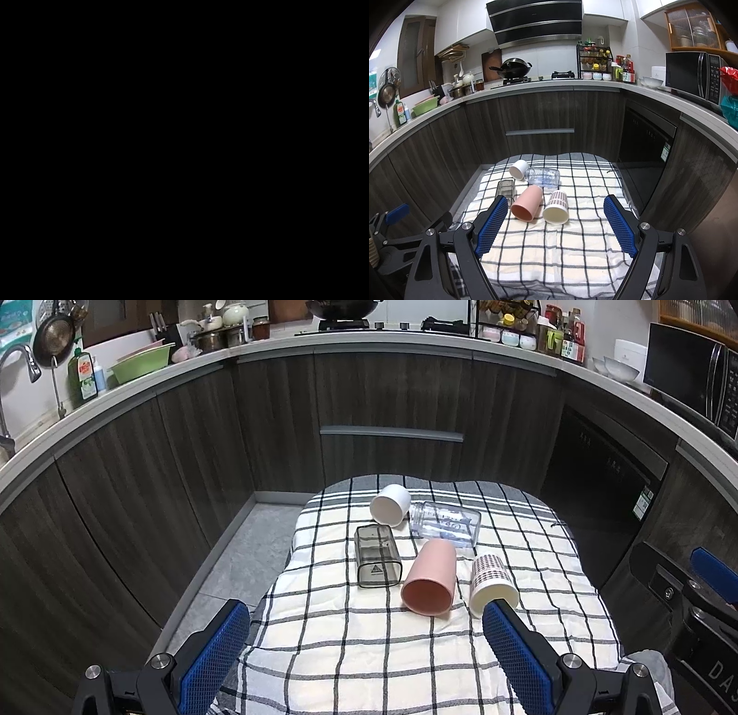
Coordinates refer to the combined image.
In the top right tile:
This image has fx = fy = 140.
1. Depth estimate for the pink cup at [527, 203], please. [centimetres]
37.6 centimetres
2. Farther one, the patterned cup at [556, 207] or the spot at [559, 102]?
the spot at [559, 102]
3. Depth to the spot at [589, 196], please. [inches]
18.2 inches
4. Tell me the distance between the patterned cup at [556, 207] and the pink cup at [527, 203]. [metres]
0.084 metres
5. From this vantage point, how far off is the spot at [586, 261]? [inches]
10.9 inches
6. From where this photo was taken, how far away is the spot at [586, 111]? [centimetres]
102.0 centimetres
